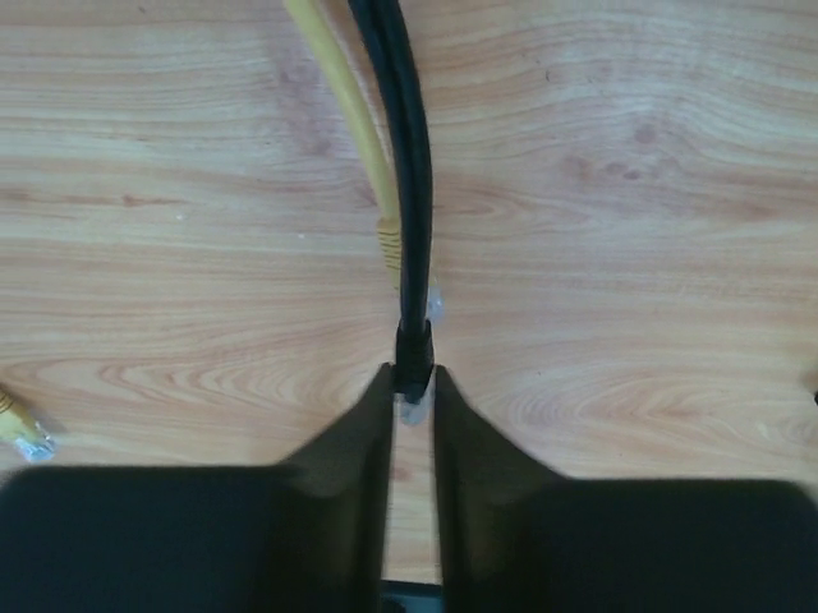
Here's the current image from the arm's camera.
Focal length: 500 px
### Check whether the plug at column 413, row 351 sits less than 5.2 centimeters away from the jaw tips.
Yes

